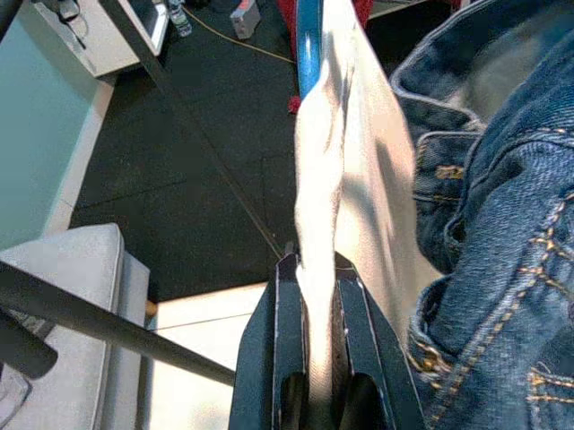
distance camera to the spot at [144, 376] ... 31.3 inches.
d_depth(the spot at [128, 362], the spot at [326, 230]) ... 23.6 inches.
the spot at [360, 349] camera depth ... 2.7 inches.
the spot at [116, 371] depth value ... 25.2 inches.
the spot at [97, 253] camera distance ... 26.5 inches.
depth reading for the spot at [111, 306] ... 25.6 inches.
